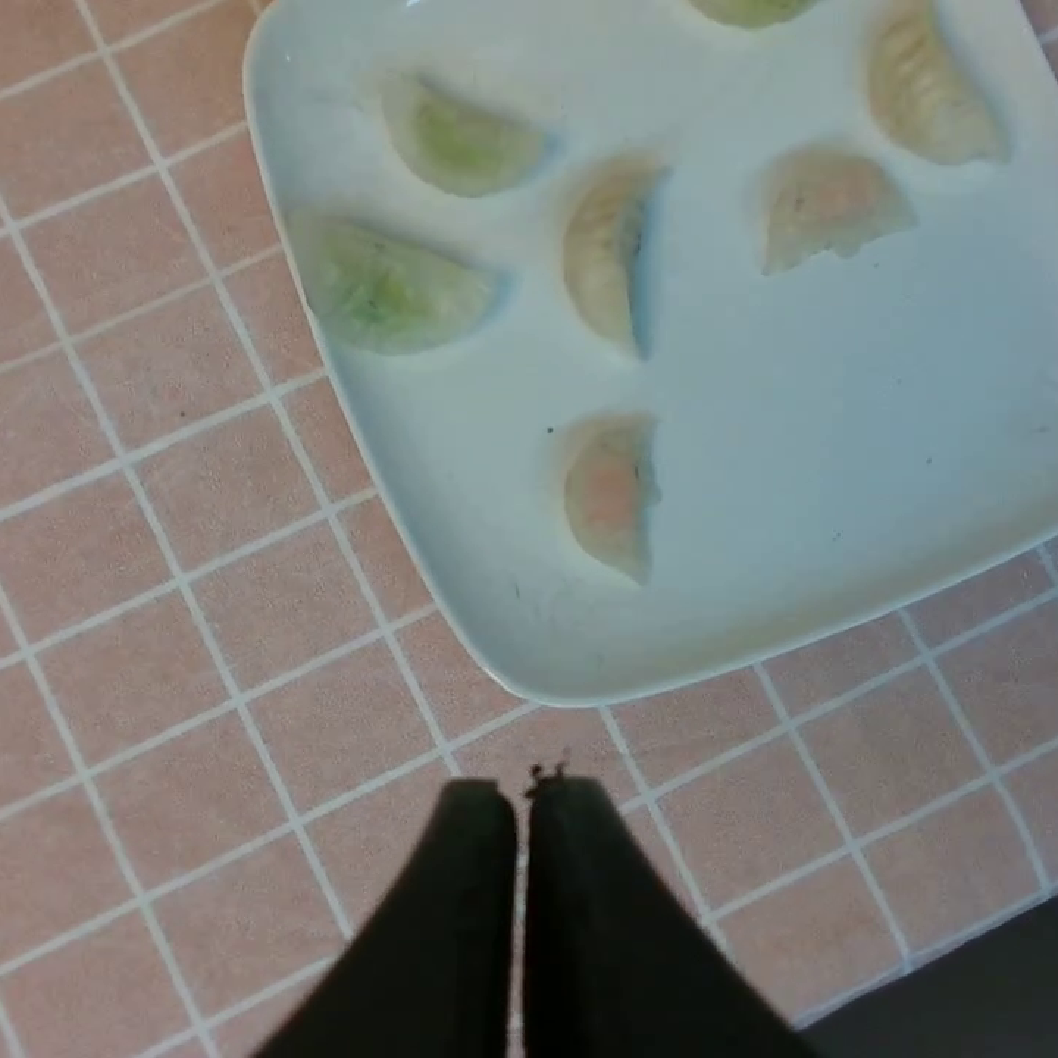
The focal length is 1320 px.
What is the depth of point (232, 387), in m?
0.396
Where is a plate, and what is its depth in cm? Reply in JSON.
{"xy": [911, 398], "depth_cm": 40.8}
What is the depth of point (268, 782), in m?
0.384
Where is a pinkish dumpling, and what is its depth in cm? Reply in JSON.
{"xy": [612, 494], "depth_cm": 39.1}
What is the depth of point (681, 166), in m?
0.410
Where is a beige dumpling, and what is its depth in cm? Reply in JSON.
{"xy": [932, 108], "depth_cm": 40.0}
